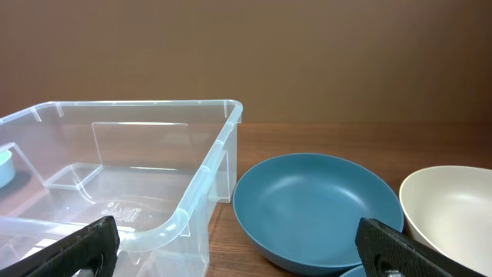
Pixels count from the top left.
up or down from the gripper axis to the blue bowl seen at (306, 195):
down
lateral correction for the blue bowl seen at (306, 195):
right
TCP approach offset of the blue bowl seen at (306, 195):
0.244 metres
